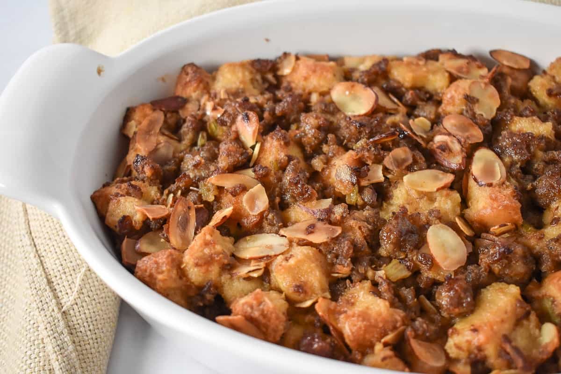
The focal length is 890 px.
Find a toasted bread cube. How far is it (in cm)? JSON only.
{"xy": [422, 202], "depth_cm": 29.6}
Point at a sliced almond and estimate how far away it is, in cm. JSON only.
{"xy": [311, 231], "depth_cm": 28.6}
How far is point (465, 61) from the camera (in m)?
0.34
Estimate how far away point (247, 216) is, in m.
0.29
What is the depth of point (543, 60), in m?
0.34
